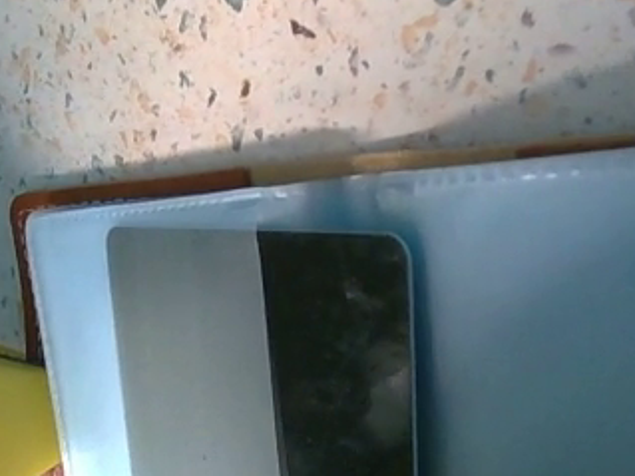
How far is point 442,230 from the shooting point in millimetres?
84

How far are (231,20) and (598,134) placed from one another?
52 mm

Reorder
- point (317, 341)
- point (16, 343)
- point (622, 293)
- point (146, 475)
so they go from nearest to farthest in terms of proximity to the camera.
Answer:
1. point (622, 293)
2. point (317, 341)
3. point (146, 475)
4. point (16, 343)

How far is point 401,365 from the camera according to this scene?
0.09 m

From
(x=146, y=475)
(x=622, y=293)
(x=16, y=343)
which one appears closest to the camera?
(x=622, y=293)

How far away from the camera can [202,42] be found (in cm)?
11.3

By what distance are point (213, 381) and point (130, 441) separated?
0.091 ft

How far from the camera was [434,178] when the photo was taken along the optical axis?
0.09m

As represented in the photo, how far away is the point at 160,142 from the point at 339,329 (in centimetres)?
4.7

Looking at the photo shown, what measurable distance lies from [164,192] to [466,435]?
0.06 meters

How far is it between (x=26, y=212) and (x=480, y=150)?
0.09m

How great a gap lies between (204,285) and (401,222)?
0.109 ft

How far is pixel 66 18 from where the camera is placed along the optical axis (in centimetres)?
13.1

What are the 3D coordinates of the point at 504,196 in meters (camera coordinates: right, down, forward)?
(0.019, -0.004, 0.080)

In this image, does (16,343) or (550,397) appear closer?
(550,397)

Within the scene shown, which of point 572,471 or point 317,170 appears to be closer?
point 572,471

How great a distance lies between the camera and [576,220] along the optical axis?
7.5cm

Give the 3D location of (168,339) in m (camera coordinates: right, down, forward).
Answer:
(-0.022, 0.015, 0.115)

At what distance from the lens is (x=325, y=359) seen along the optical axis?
3.69 inches

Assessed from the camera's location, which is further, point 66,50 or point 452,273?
point 66,50

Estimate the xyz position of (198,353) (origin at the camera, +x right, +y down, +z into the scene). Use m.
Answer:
(-0.017, 0.017, 0.111)

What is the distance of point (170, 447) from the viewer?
0.392 ft

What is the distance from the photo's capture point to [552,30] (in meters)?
0.08
